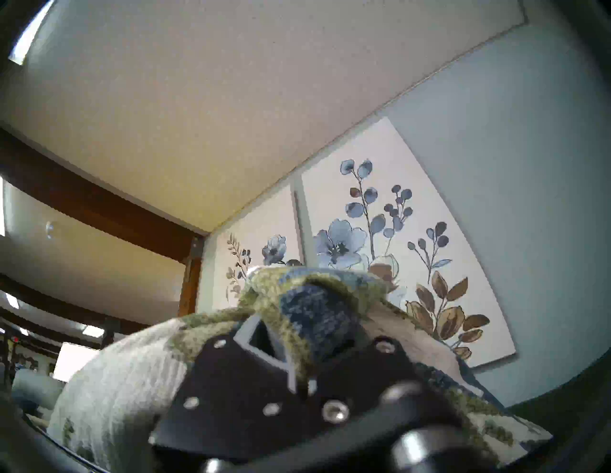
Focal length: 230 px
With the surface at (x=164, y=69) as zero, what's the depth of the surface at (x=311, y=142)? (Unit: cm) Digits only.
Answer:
46.8
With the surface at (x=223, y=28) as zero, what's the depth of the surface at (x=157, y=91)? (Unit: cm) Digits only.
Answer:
18.0
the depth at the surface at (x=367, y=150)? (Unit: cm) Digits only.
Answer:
121.1
